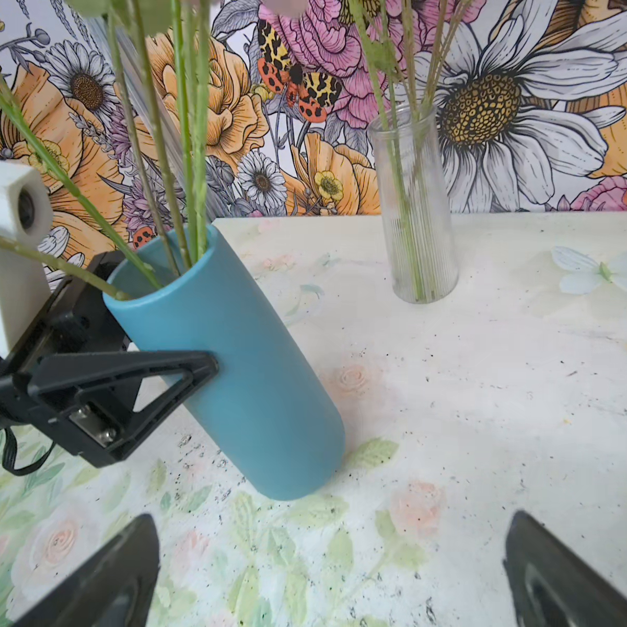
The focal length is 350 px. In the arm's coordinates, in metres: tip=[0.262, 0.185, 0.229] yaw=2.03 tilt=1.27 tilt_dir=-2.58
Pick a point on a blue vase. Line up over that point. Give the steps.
Blue vase: at (266, 410)
Going straight down, the gripper lands: below the image
Gap right in the image ≈ -0.074 m
Gap up in the image ≈ 0.097 m
Image right, in the arm's axes = (cos(yaw), sin(yaw)) = (cos(2.03), sin(2.03)) = (-0.443, 0.896)
Image up, in the arm's axes = (-sin(yaw), cos(yaw)) = (-0.896, -0.443)
Move = gap right * image right + gap up * image up = -0.074 * (-0.443, 0.896) + 0.097 * (-0.896, -0.443) = (-0.054, -0.109) m
Target = tip + move = (0.262, 0.185) + (-0.054, -0.109) = (0.208, 0.076) m
Length of the move = sqrt((-0.054)^2 + (-0.109)^2) = 0.122 m
Lined up to begin with (within 0.02 m)? 0.122 >= 0.02, so no
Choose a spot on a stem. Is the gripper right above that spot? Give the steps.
Stem: at (169, 249)
Going straight down, the gripper lands: below the image
Gap right in the image ≈ -0.100 m
Gap up in the image ≈ 0.148 m
Image right, in the arm's axes = (cos(yaw), sin(yaw)) = (cos(2.03), sin(2.03)) = (-0.443, 0.896)
Image up, in the arm's axes = (-sin(yaw), cos(yaw)) = (-0.896, -0.443)
Move = gap right * image right + gap up * image up = -0.100 * (-0.443, 0.896) + 0.148 * (-0.896, -0.443) = (-0.088, -0.155) m
Target = tip + move = (0.262, 0.185) + (-0.088, -0.155) = (0.174, 0.030) m
Length of the move = sqrt((-0.088)^2 + (-0.155)^2) = 0.178 m
Lined up (within 0.02 m)? 0.178 >= 0.02, so no
